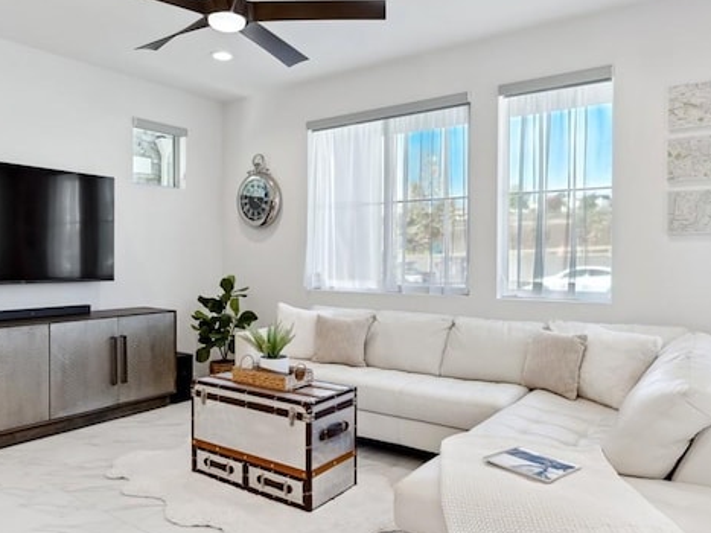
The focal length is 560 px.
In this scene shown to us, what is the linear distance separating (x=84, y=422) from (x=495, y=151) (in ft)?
11.6

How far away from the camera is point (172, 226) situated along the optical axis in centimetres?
514

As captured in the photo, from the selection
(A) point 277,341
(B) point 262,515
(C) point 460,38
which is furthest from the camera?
(C) point 460,38

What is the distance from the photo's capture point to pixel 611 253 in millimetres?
3742

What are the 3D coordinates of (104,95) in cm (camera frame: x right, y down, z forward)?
(-210, -143, 452)

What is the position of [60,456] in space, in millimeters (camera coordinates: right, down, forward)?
(-1821, 1169, 3339)

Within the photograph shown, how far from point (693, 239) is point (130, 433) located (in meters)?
3.81

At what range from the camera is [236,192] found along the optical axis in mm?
5540

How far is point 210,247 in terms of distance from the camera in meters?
5.54

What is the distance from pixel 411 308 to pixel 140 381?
7.24 feet

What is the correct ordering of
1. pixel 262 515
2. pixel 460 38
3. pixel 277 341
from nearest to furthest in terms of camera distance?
pixel 262 515, pixel 277 341, pixel 460 38

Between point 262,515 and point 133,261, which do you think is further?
point 133,261

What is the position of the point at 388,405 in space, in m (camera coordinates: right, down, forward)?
(0.20, 0.84, 3.46)

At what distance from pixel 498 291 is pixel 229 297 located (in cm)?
232

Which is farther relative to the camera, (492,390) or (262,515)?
(492,390)

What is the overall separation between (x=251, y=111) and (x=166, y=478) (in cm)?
361

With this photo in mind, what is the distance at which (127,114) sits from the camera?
15.4 feet

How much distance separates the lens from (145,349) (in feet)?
14.1

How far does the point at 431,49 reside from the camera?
170 inches

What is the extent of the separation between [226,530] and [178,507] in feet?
1.11

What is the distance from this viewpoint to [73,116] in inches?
169

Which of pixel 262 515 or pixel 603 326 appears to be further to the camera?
pixel 603 326

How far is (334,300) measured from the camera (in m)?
4.92
